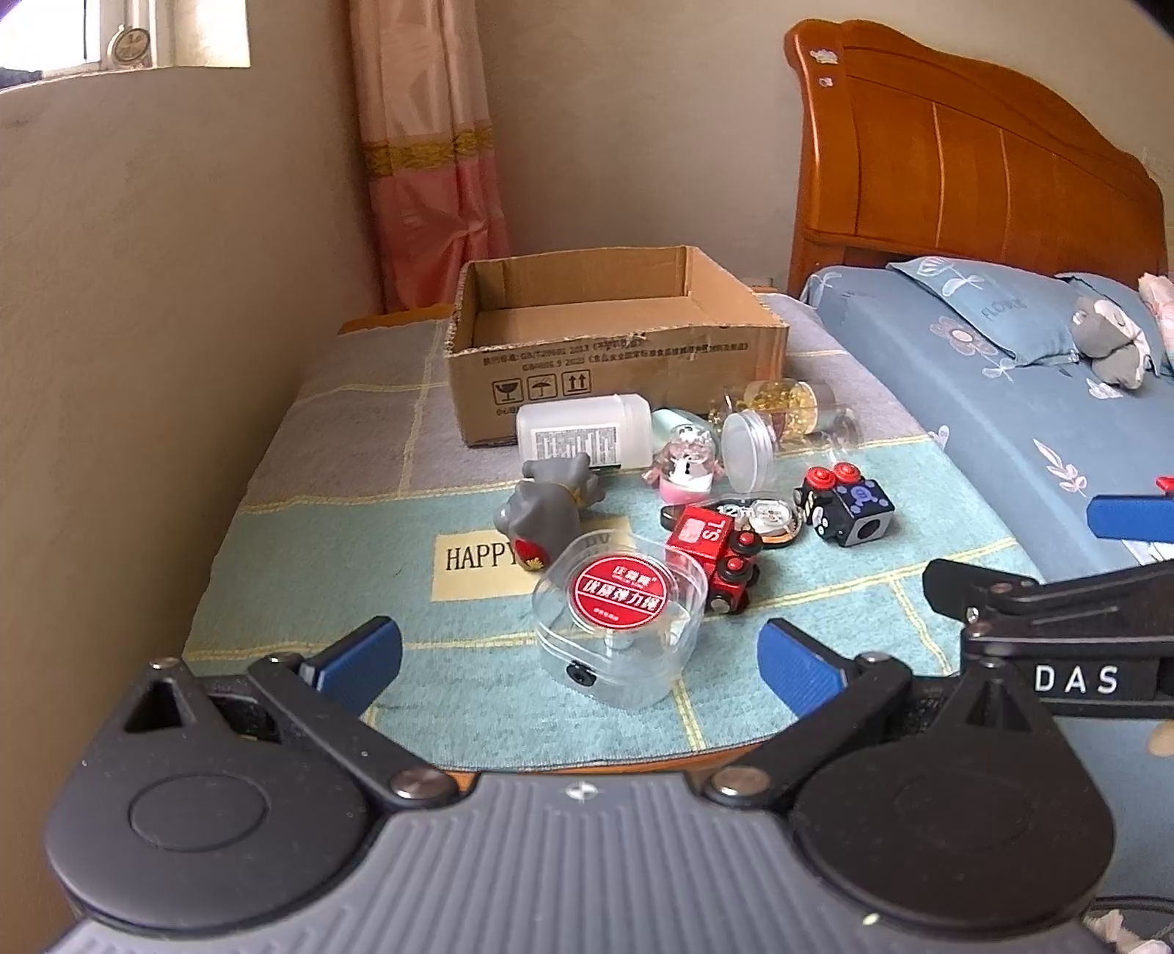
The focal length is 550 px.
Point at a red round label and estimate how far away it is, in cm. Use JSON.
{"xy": [617, 591], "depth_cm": 24.6}
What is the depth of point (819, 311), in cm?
106.0
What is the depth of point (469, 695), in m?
0.248
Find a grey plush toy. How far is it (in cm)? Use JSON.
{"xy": [540, 514], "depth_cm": 27.7}
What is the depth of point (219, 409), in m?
0.418
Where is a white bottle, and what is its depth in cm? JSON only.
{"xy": [613, 425], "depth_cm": 33.2}
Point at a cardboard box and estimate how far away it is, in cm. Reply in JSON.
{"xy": [536, 326], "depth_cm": 53.7}
